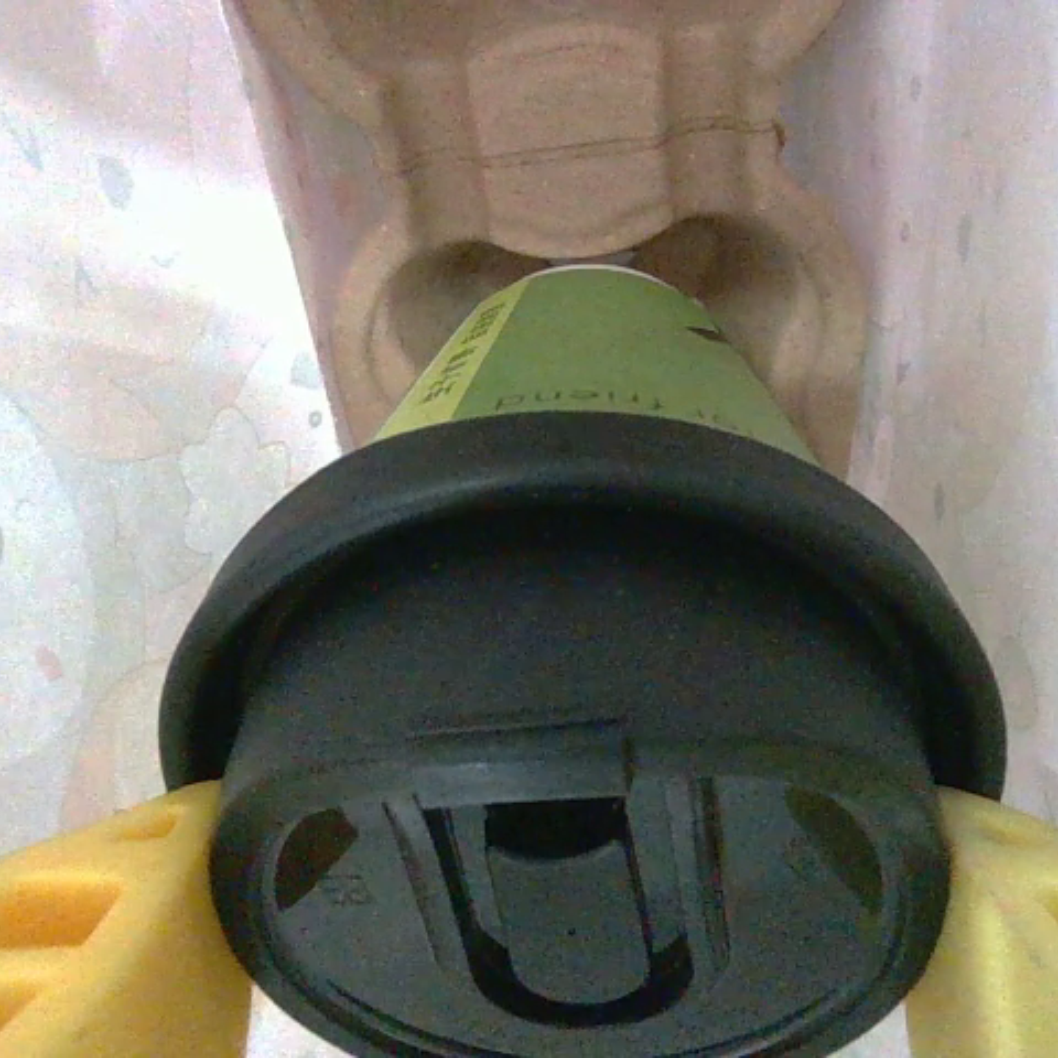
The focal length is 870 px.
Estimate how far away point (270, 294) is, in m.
0.158
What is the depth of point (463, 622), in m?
0.069
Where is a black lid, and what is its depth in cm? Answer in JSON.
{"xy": [585, 710], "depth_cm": 6.2}
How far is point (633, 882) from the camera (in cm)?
7.2
